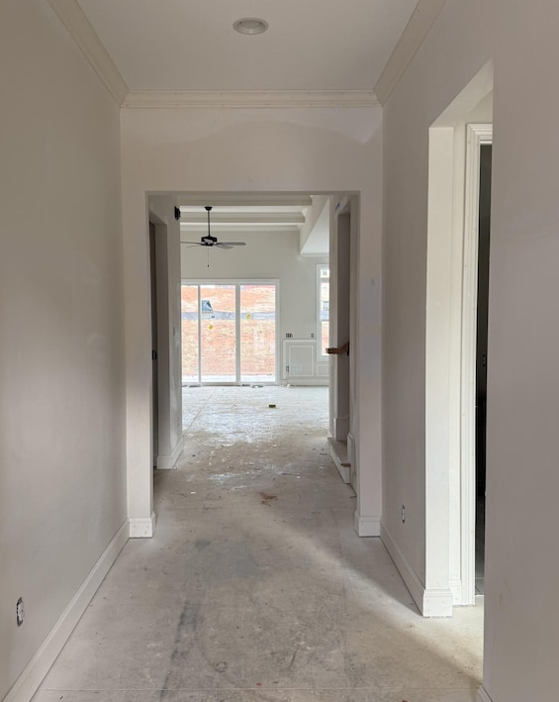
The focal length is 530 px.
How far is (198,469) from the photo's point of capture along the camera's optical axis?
482cm

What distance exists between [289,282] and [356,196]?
7188 millimetres

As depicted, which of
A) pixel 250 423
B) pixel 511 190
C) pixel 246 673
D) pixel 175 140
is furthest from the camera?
pixel 250 423

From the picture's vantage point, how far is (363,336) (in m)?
3.35

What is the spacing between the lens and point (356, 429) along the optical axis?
3793 millimetres

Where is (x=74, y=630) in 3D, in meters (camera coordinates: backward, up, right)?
(-2.32, -1.23, -0.90)

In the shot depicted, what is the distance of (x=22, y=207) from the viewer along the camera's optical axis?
6.06 feet

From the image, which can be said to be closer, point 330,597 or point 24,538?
point 24,538

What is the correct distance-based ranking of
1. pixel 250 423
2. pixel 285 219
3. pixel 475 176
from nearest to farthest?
pixel 475 176
pixel 250 423
pixel 285 219

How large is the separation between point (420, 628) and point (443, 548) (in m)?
0.36

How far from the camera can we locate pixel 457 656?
2170 millimetres

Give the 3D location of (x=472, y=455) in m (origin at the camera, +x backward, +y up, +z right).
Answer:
(-2.55, -0.50, 0.92)

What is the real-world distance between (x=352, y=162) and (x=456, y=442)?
5.87ft

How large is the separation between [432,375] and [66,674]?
193cm

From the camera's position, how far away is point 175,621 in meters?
2.42

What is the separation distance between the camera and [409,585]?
2701 millimetres

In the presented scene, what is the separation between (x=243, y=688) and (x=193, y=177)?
8.73 feet

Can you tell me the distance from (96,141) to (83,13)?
0.57 meters

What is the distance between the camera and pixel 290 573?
114 inches

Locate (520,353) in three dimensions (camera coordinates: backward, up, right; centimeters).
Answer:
(-152, -1, 68)

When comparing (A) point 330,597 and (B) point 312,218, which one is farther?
(B) point 312,218

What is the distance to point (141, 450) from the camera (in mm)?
3359
